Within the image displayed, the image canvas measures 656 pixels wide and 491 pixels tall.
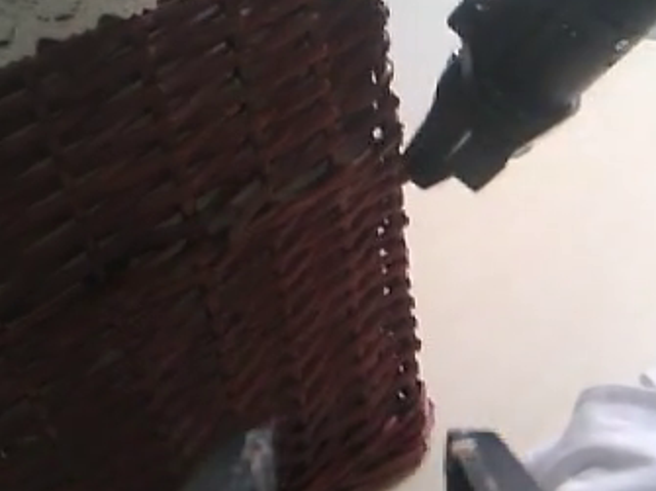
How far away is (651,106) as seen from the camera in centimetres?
88.2

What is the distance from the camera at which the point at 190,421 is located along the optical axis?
44.1cm

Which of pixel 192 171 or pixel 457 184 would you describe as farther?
pixel 457 184

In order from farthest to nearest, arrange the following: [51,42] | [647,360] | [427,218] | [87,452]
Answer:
[427,218] > [647,360] > [87,452] > [51,42]

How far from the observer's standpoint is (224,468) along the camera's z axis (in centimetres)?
10.5

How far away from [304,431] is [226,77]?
19.7 centimetres

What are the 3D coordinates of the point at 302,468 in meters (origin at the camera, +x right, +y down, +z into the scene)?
(-0.013, 0.115, 0.498)

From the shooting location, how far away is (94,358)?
398 mm

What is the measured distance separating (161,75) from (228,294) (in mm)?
105

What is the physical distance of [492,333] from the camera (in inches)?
25.33

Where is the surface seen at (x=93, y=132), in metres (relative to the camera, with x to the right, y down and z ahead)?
(-0.087, -0.042, 0.360)

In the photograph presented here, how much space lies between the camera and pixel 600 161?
32.13 inches

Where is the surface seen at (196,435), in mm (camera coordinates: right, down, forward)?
(-60, 88, 447)

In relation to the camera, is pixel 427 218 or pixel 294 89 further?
pixel 427 218

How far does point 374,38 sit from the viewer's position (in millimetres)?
419

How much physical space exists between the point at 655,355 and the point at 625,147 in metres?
0.285

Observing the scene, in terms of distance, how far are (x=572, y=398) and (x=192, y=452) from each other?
9.57 inches

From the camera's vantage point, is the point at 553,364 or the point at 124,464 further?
the point at 553,364

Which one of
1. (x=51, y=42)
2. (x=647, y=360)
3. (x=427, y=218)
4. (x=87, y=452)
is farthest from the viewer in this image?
(x=427, y=218)

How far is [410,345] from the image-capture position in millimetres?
517

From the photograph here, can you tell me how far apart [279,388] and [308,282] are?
0.057 meters

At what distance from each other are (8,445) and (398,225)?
0.203 m

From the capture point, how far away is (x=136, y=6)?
1.145 feet
